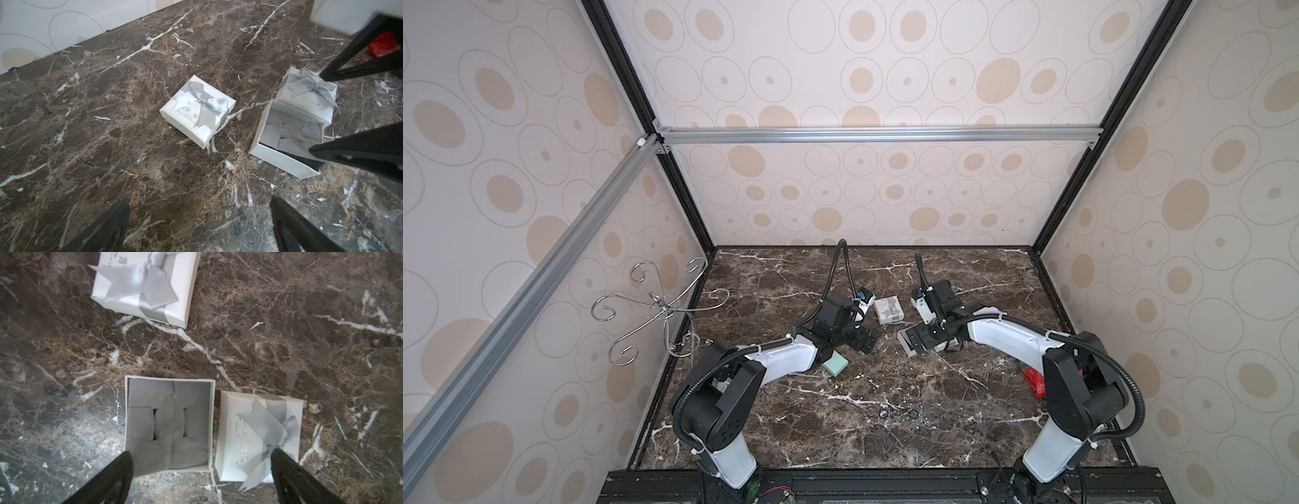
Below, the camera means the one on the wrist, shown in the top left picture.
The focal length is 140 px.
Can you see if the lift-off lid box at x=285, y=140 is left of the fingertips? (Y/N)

N

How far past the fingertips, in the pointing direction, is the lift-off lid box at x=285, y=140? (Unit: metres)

0.08m.

